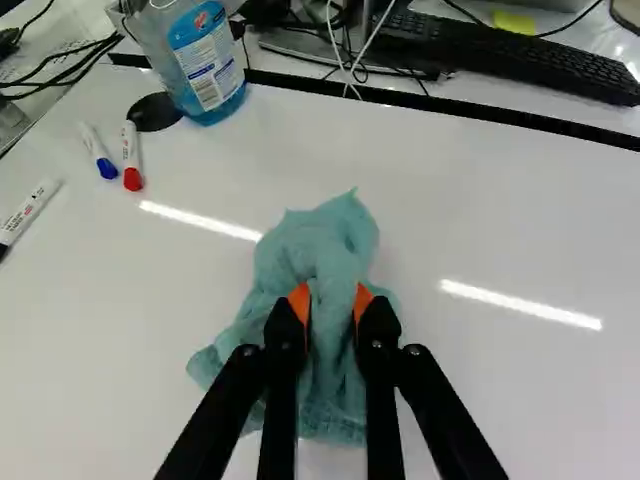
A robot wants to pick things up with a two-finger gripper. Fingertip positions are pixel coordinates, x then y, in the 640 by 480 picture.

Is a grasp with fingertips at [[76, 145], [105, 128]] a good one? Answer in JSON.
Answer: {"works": true}

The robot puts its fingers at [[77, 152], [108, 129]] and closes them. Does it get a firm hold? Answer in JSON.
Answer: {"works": true}

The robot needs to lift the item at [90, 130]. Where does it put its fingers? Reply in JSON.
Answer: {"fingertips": [[84, 156], [111, 142]]}

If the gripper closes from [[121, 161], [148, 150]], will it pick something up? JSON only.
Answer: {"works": true}

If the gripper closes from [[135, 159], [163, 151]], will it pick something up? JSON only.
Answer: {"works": false, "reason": "finger_hits_object"}

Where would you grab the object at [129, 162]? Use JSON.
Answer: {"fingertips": [[120, 159], [148, 152]]}

